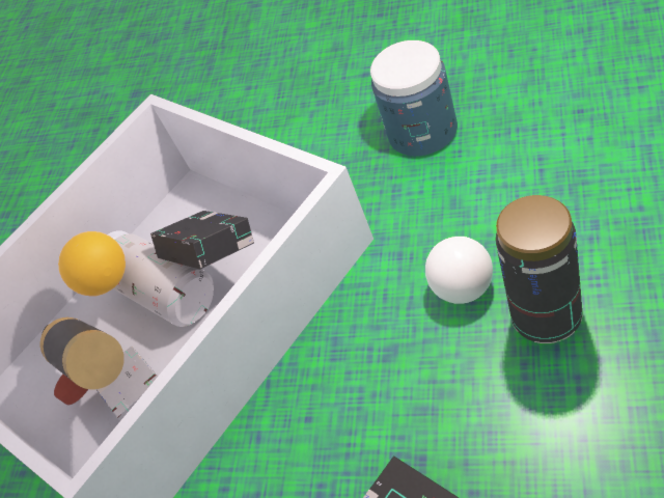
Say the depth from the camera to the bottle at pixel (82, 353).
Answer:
30.0 inches.
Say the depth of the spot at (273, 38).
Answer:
47.4 inches.
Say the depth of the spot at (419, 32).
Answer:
44.3 inches.
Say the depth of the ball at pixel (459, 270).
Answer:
31.6 inches.
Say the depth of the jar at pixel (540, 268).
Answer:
27.4 inches.
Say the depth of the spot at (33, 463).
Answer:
28.7 inches.
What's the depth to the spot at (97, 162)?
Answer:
37.8 inches.
